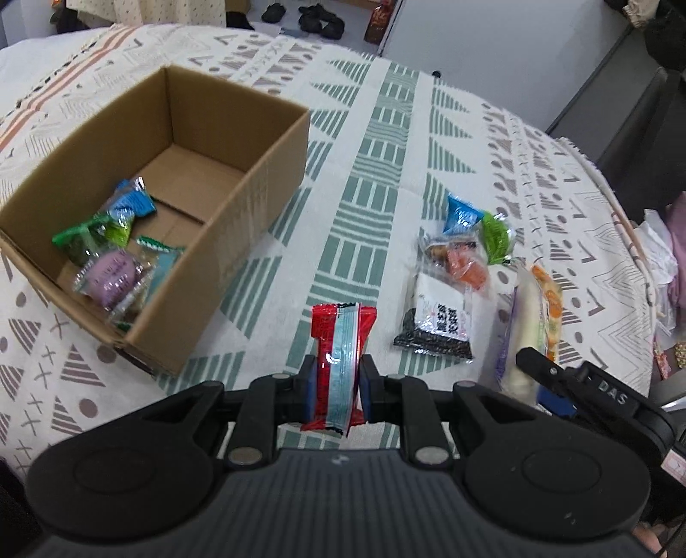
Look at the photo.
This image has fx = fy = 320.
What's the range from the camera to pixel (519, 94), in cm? 115.2 cm
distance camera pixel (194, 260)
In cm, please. 14.4 cm
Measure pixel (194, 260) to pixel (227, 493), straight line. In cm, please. 12.0 cm
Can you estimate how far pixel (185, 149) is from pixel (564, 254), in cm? 47.0 cm
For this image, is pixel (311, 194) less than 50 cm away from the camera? yes
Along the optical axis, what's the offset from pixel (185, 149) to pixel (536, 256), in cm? 5.8 cm
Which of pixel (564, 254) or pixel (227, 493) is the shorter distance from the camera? pixel (227, 493)
